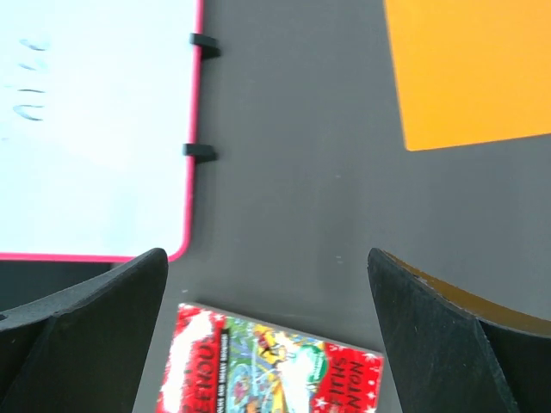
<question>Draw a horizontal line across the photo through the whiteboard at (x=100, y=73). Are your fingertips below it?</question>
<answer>Yes.</answer>
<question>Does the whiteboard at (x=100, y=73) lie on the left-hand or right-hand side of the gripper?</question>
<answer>Left, I think.</answer>
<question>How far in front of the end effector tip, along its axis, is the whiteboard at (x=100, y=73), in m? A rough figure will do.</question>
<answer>The whiteboard at (x=100, y=73): 0.26 m.</answer>
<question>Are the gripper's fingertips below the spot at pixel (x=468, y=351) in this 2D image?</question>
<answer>No.</answer>
